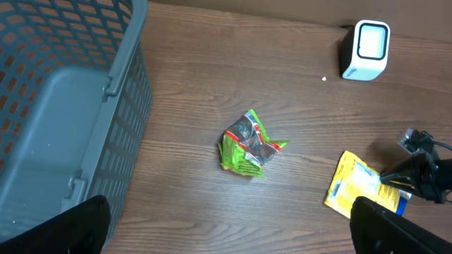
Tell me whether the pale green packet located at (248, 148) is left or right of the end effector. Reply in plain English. Relative to the gripper, the pale green packet located at (248, 148) is on the right.
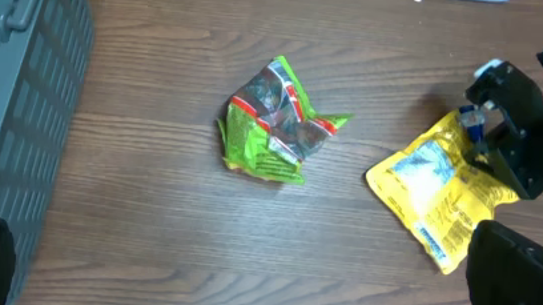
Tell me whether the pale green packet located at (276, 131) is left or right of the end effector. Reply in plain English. Relative to the gripper, the pale green packet located at (276, 131) is on the right.
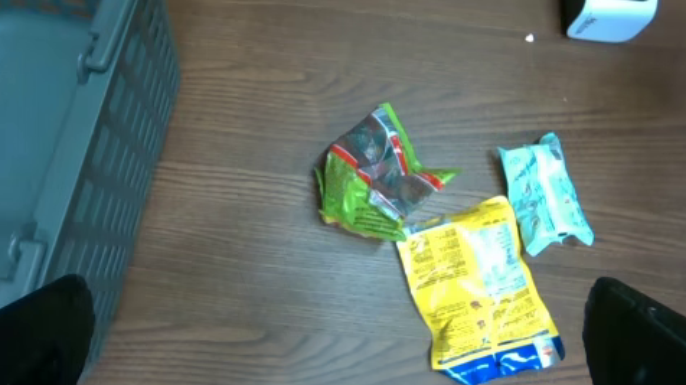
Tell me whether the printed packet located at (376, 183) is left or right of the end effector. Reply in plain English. Relative to the gripper, the printed packet located at (376, 183) is on the right.
